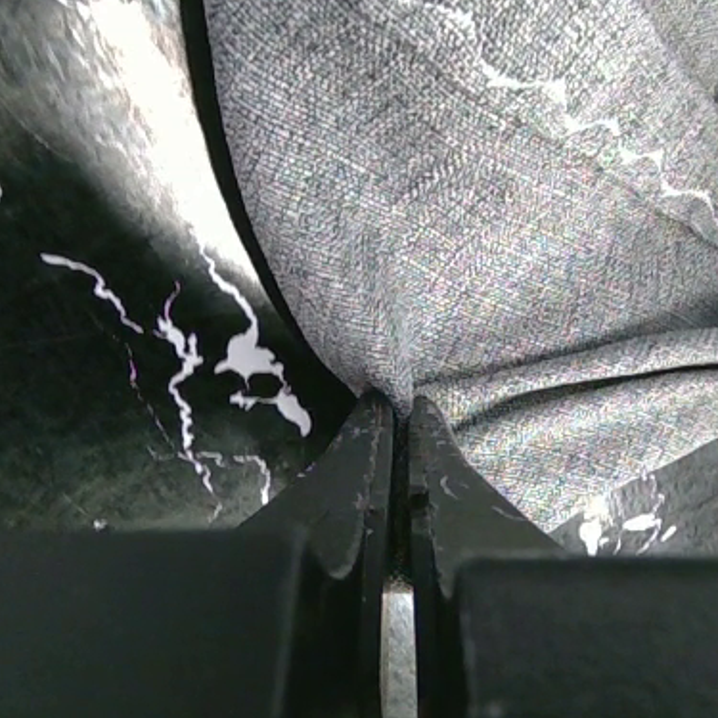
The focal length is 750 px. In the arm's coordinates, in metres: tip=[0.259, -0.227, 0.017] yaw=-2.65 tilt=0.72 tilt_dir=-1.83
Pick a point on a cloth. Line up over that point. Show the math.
Cloth: pixel (628, 154)
Spot straight below the gripper: (393, 405)
Error right in the image ≈ 0.053 m
Error up in the image ≈ 0.048 m
Image right, in the arm's axes = (cos(yaw), sin(yaw)) = (cos(-2.65), sin(-2.65)) = (-0.882, -0.472)
Image up, in the arm's axes = (-sin(yaw), cos(yaw)) = (0.472, -0.882)
Move = error right × image right + error up × image up = 0.053 × (-0.882, -0.472) + 0.048 × (0.472, -0.882) = (-0.024, -0.067) m
Goal = tip + move = (0.259, -0.227) + (-0.024, -0.067) = (0.235, -0.294) m
Distance to move = √((-0.024)² + (-0.067)²) = 0.071 m
Lined up already (within 0.02 m)? 0.071 ≥ 0.02, so no
